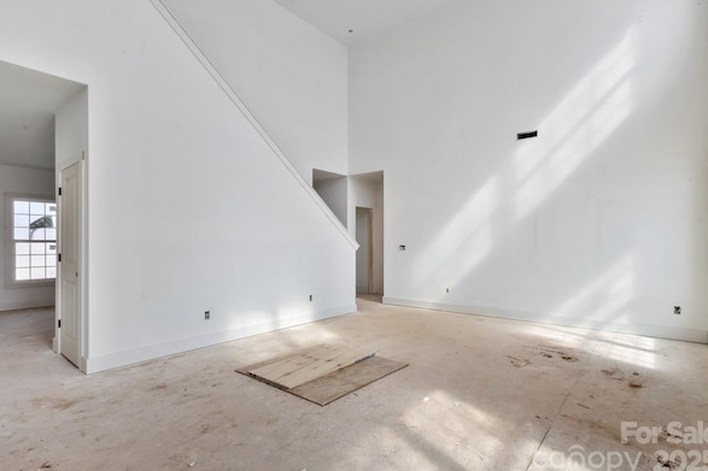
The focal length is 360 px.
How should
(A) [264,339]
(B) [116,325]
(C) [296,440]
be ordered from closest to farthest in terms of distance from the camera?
(C) [296,440] → (B) [116,325] → (A) [264,339]

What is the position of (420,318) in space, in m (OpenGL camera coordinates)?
(1.17, -1.47, -6.39)

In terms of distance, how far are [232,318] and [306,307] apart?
4.53 ft

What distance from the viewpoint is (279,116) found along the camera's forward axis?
7.52 metres

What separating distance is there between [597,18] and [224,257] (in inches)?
259

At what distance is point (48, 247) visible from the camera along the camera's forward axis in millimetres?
7666

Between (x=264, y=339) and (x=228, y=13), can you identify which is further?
(x=228, y=13)

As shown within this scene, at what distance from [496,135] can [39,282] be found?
9.48 m

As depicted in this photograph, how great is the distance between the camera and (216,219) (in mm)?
4731

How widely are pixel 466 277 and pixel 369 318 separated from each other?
78.5 inches

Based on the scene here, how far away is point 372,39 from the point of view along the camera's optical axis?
8345 mm

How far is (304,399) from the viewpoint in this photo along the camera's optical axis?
3079 mm

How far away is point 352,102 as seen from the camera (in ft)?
28.5

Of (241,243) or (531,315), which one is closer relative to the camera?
(241,243)

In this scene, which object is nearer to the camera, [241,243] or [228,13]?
[241,243]

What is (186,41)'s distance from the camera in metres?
4.44

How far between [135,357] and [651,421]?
15.6 feet

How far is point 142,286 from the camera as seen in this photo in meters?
4.03

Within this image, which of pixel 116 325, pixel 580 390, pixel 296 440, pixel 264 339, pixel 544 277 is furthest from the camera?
pixel 544 277

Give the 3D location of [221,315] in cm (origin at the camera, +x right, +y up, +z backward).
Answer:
(-173, -104, -478)

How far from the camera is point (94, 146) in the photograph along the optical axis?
3752mm

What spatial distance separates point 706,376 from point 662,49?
434 cm

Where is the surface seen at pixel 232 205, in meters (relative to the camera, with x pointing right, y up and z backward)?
(-1.63, 0.41, -4.92)
